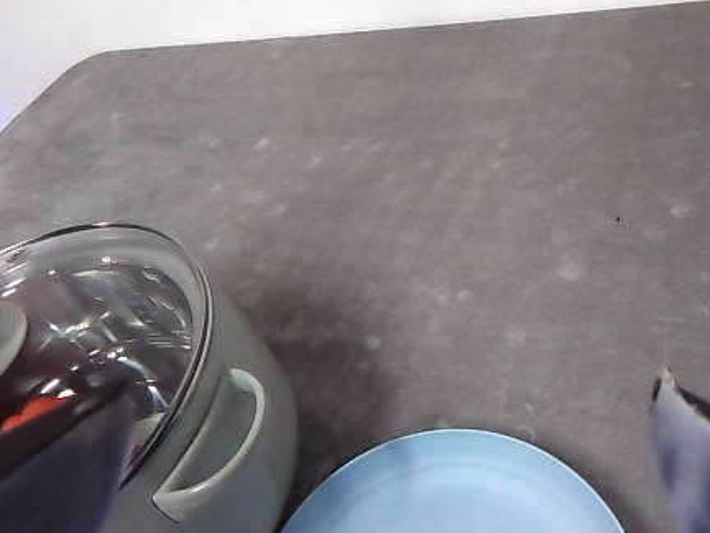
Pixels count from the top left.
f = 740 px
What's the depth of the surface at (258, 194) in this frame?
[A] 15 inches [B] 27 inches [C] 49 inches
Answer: [B] 27 inches
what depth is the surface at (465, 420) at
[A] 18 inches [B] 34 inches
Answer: [A] 18 inches
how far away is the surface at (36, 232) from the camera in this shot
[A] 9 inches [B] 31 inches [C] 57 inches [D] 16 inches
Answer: [B] 31 inches
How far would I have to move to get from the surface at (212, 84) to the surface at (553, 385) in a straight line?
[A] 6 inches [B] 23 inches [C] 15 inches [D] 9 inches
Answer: [B] 23 inches
